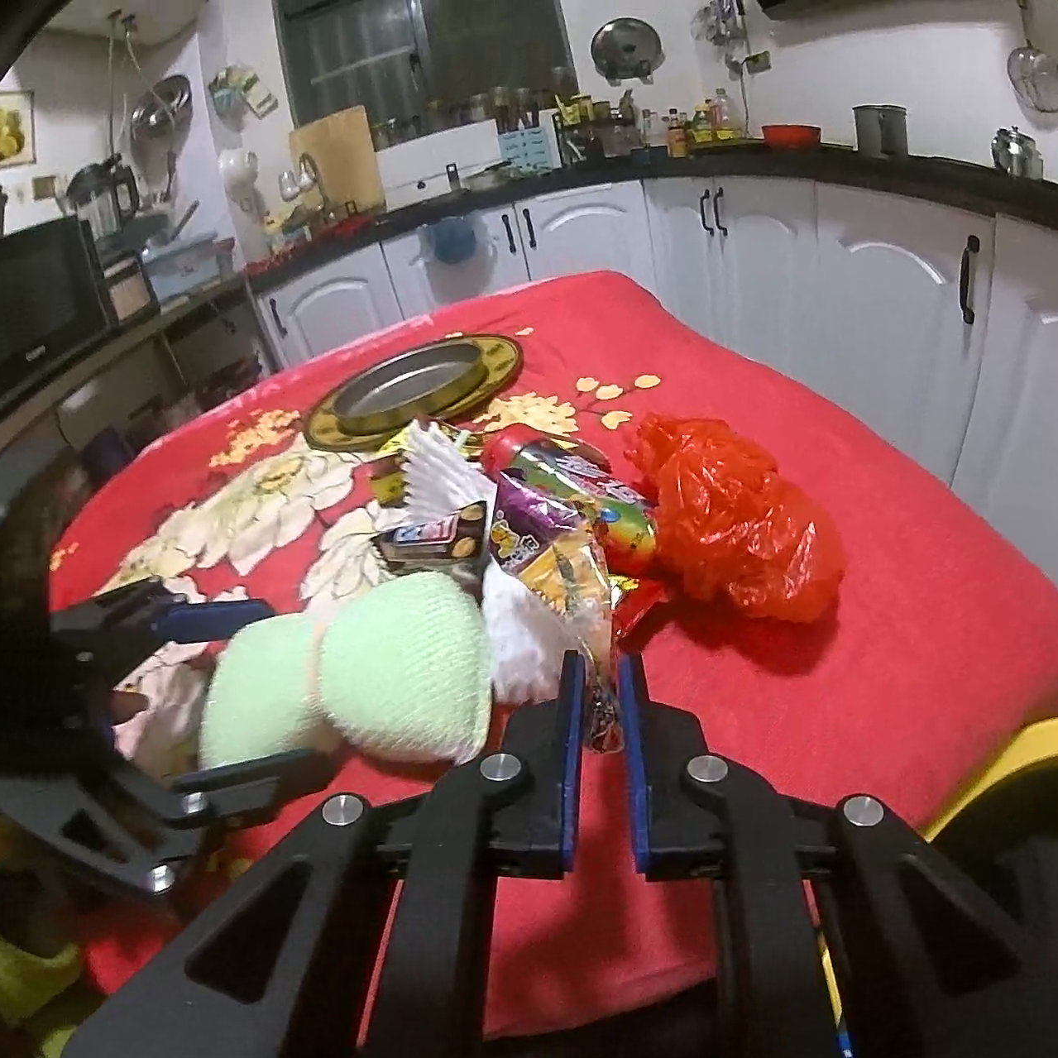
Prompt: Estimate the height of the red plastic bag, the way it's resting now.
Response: 5.3 cm

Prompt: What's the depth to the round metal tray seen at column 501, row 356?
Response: 40.0 cm

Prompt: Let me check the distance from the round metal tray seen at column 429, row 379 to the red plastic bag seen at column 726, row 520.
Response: 35.5 cm

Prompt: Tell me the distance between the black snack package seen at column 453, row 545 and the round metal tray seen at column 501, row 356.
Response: 26.0 cm

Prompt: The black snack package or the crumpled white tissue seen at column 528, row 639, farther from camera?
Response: The black snack package

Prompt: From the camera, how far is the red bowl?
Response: 77.7 cm

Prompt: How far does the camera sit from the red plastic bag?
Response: 15.4 cm

